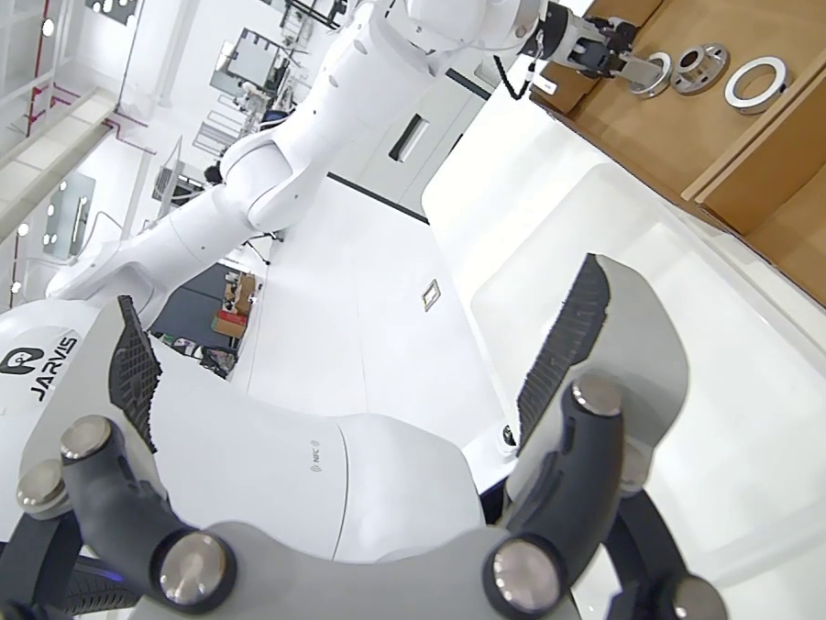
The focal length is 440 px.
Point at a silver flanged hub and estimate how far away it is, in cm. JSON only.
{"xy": [702, 64], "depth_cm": 41.4}
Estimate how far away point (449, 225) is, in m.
0.819
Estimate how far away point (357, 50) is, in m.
0.454
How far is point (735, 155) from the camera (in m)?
0.308
